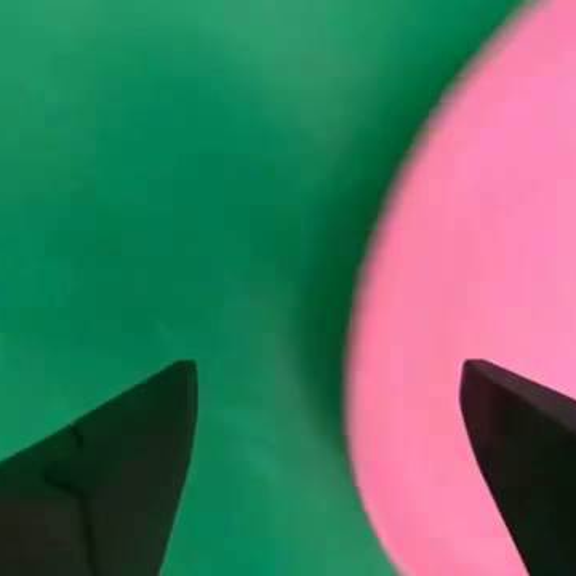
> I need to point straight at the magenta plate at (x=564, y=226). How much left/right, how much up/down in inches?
2.5 inches right, 1.0 inches up
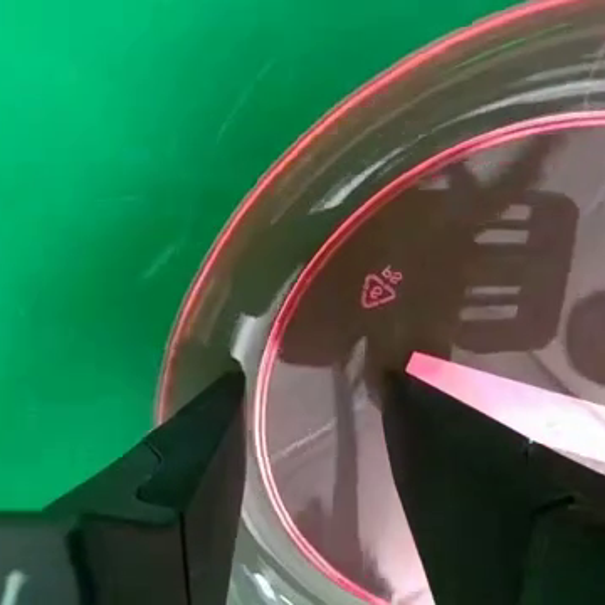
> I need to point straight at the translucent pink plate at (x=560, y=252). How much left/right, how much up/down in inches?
1.8 inches right, 1.2 inches up
